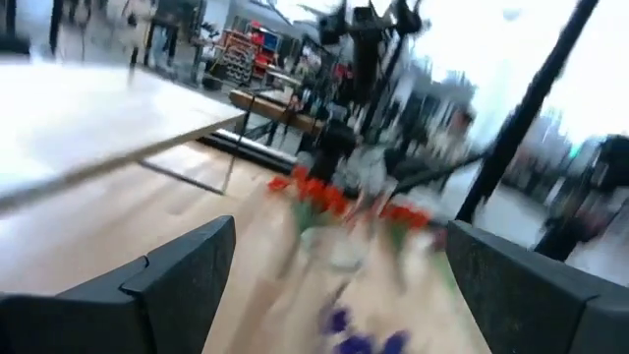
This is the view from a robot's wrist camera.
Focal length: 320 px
Measured in 3D, the distance from the spot at <184, 206> to the spot at <243, 280> is 15.5 cm.
Looking at the spot at <536, 113> and the spot at <16, 114>, the camera sits closer to the spot at <16, 114>.
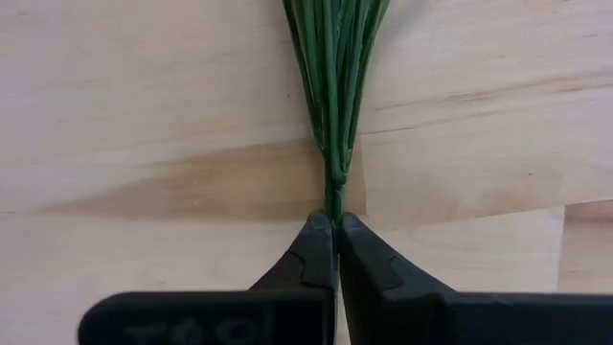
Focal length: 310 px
Measured in 3D, the distance from the spot at <273, 146> to the spot at <540, 94> is 8.7 cm.
Looking at the spot at <388, 93> and the spot at <560, 271>, the camera sits closer to the spot at <388, 93>.
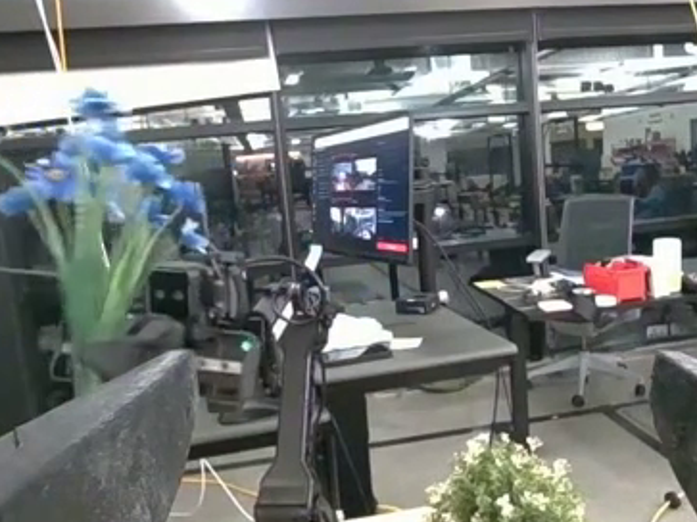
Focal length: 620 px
Measured in 3D, the distance from the spot at <686, 141> to the spot at <217, 102> is 299.6 cm.
Looking at the spot at <686, 141> and the spot at <192, 100>, the camera sits closer to the spot at <192, 100>.
